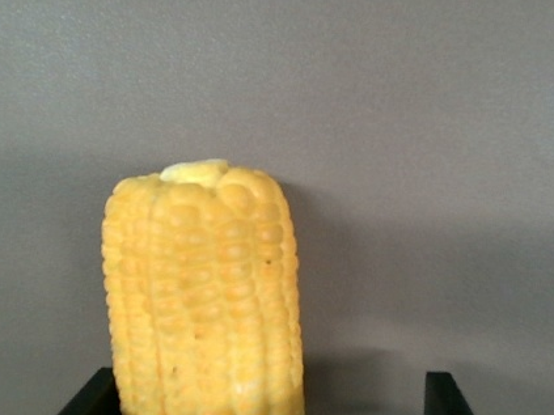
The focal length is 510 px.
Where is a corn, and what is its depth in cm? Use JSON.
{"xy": [198, 248], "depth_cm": 11.6}
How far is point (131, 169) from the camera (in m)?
0.157
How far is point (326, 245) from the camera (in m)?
0.158
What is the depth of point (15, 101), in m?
0.157
